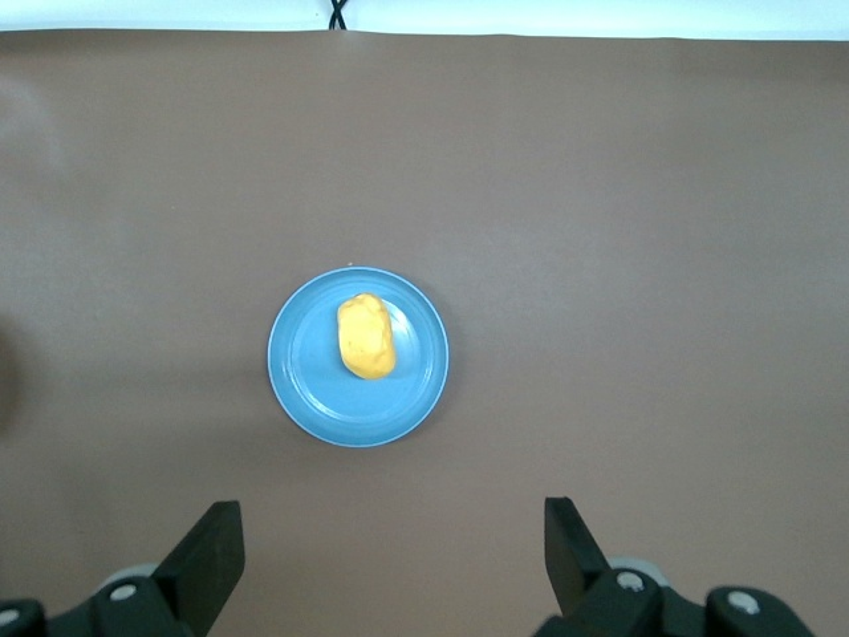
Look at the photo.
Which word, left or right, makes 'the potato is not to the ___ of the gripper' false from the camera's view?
left
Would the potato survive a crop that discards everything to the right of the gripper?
yes
